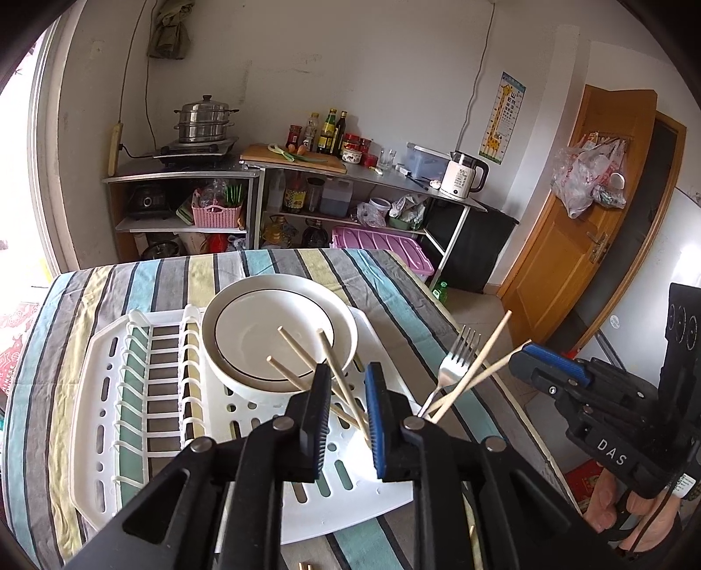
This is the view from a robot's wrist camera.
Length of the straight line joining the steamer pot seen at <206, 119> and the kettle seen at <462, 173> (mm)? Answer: They're about 1180 mm apart.
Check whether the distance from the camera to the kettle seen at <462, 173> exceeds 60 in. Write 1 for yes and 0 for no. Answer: 0
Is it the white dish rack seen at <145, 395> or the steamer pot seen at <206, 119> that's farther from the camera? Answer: The steamer pot is more distant.
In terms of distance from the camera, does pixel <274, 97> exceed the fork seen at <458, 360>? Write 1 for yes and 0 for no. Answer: 1
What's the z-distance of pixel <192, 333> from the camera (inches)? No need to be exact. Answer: Pixel <192, 333> sits about 11 in away.
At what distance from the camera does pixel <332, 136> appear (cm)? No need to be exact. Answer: 123 cm, roughly.
